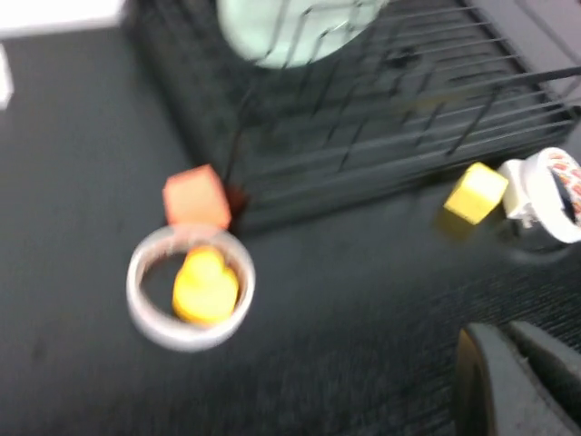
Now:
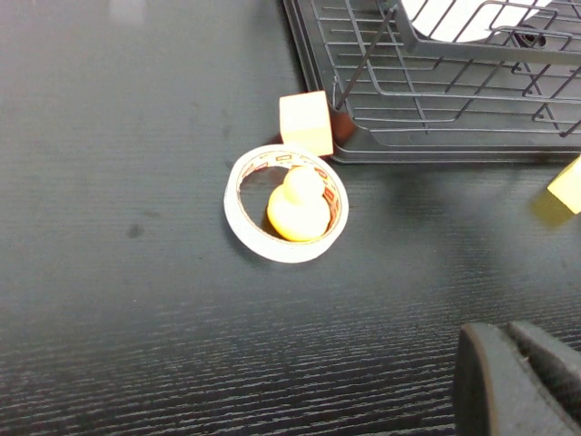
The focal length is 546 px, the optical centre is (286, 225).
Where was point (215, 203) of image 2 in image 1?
[119, 304]
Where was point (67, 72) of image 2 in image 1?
out of view
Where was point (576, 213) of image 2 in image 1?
[475, 223]
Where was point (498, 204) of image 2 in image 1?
[401, 233]
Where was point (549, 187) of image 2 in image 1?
[445, 205]
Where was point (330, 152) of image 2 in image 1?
[228, 220]
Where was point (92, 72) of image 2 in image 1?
out of view
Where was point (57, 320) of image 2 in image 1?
out of view
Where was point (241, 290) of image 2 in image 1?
[158, 388]
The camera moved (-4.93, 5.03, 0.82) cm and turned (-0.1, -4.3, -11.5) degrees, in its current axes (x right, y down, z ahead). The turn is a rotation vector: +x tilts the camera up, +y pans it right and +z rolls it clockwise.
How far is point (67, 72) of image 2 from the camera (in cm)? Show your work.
Match in image 1: out of view, so can't triangulate
Depth ≈ 43.9 cm
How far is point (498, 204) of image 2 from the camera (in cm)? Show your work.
Match in image 1: (401, 233)
Lens distortion: small
Corrected for the turn = (401, 233) rotated by (0.1, 4.3, 11.5) degrees = (440, 260)
Disparity in x = 440 - 498 = -58 px
Pixels from centre = 440 - 286 = 154 px
Depth = (focal length × move right - pixels from centre × move ahead) / disparity = (546 × (-4.93) - 154 × 0.82) / (-58) = (-2691.78 - 126.28) / (-58) = -2818.06 / (-58) = 48.6 cm
